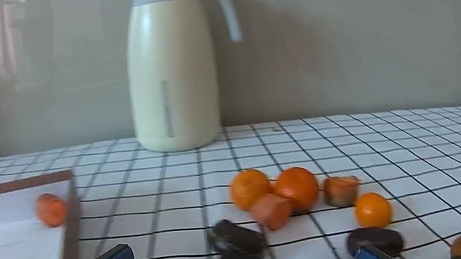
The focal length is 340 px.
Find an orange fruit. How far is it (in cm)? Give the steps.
Location: (249, 185)
Opposite edges: (232, 201), (264, 174)
Span in pixels = √((264 - 232)² + (201 - 174)²) = 42 px
True span ≈ 3.8 cm
Distance from the camera = focal length × true span / span in pixels = 340 × 3.8 / 42 = 30.8 cm
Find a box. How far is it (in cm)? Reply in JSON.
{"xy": [14, 244], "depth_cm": 26.2}
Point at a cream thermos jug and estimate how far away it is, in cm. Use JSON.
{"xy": [171, 59], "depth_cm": 43.6}
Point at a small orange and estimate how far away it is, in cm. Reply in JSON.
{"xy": [371, 210], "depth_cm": 26.1}
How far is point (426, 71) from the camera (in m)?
0.639
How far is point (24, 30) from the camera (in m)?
0.491
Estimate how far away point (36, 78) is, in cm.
52.6
